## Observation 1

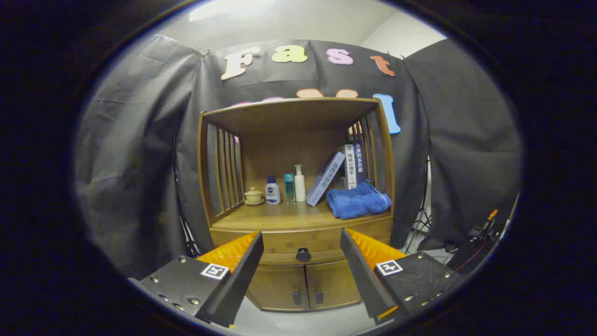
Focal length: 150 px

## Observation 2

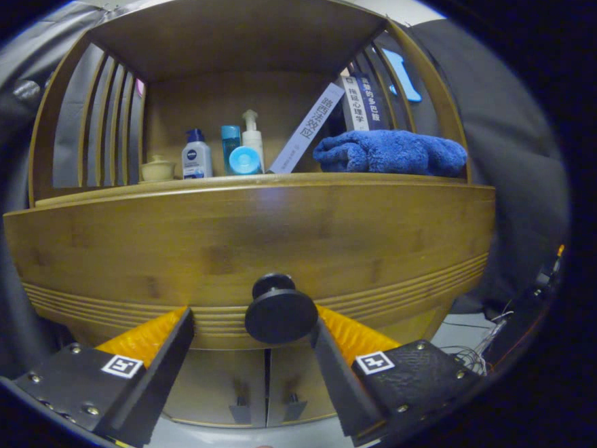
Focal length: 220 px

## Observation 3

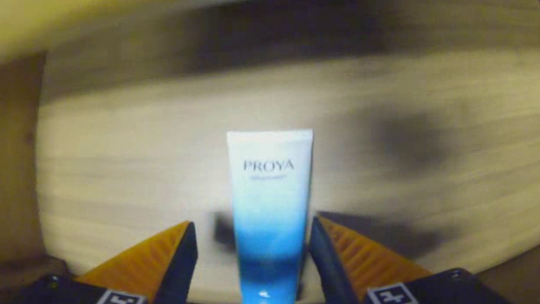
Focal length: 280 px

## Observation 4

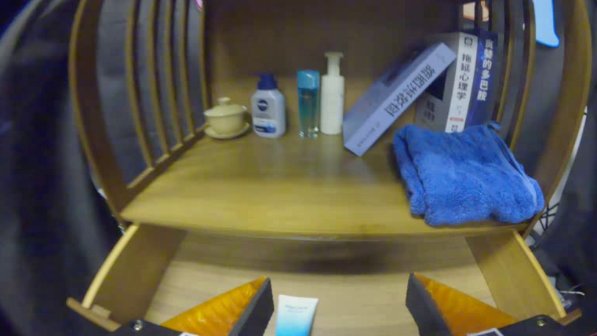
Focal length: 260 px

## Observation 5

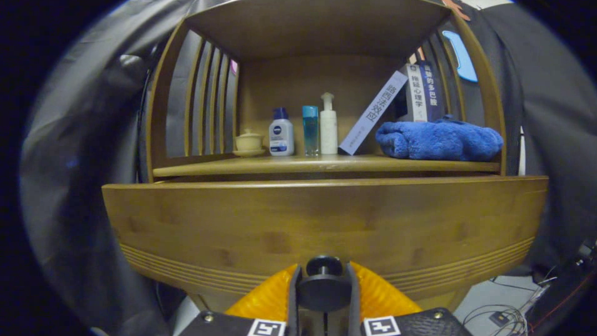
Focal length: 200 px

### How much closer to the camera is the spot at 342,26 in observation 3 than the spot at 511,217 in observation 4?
32 mm

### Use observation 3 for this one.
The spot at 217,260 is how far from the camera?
Around 171 mm

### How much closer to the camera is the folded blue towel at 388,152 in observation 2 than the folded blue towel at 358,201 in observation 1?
180 mm

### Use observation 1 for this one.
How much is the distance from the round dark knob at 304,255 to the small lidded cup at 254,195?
Around 385 mm

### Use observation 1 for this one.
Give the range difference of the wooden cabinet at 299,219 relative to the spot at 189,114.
Around -182 mm

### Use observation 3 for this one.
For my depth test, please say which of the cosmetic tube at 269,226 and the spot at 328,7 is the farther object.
The spot at 328,7

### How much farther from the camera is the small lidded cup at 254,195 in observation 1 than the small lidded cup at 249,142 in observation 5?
112 mm

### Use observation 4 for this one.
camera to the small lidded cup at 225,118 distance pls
Around 479 mm

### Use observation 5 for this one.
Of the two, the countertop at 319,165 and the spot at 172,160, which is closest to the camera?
The countertop at 319,165

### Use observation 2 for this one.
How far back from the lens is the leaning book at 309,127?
Around 365 mm

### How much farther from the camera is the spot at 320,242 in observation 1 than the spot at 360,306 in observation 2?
201 mm

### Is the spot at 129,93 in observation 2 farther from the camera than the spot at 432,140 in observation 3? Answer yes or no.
Yes

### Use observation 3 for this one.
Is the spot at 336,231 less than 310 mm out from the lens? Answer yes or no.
Yes

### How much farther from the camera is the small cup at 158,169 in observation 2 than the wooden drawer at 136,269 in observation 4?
109 mm

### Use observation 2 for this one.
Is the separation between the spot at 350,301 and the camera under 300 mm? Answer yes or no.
Yes

